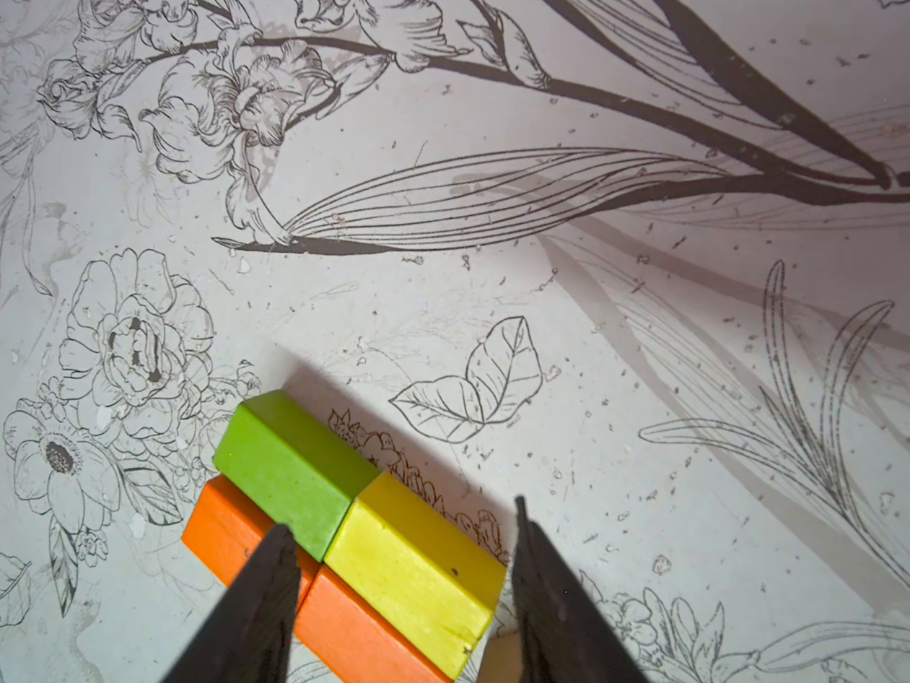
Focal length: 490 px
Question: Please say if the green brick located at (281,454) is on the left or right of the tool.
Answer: left

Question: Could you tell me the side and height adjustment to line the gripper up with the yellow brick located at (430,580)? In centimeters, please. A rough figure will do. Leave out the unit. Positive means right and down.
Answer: [1, 8]

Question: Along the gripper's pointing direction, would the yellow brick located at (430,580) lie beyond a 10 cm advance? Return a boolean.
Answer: False

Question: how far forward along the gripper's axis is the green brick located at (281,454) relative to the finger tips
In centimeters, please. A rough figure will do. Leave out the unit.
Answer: 8

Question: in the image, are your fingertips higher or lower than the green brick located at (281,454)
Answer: Lower

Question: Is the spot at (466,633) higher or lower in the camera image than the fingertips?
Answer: Lower

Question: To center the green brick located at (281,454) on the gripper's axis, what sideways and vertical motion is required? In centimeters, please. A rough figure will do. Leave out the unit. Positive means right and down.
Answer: [-5, 6]

